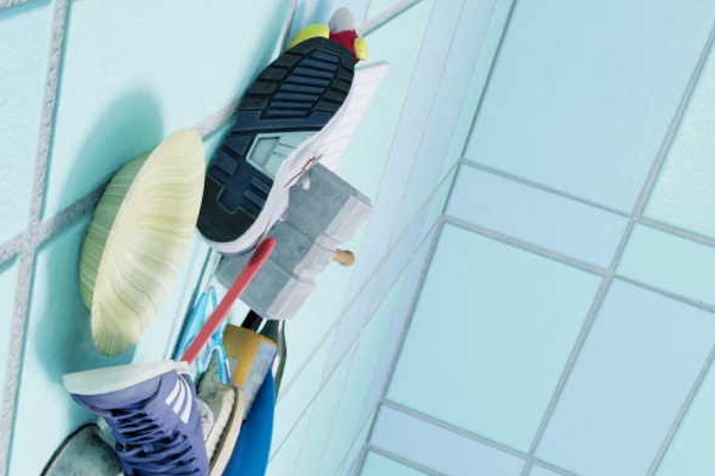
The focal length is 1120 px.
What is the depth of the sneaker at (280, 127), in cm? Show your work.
Opposite edges: (340, 43), (198, 232)
Actual size across the line of sight ≈ 23.1 cm
Size in pixels = √((340 - 198)² + (232 - 43)²) = 236 px
Distance from the camera = focal length · actual size / size in pixels = 1120 · 23.1 / 236 = 109.6 cm
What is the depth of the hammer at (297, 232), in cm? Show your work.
Opposite edges: (340, 177), (245, 306)
Actual size across the line of sight ≈ 18.6 cm
Size in pixels = √((340 - 245)² + (306 - 177)²) = 160 px
Distance from the camera = focal length · actual size / size in pixels = 1120 · 18.6 / 160 = 130.2 cm
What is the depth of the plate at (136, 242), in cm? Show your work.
Opposite edges: (192, 128), (101, 354)
Actual size across the line of sight ≈ 18.7 cm
Size in pixels = √((192 - 101)² + (354 - 128)²) = 244 px
Distance from the camera = focal length · actual size / size in pixels = 1120 · 18.7 / 244 = 85.8 cm
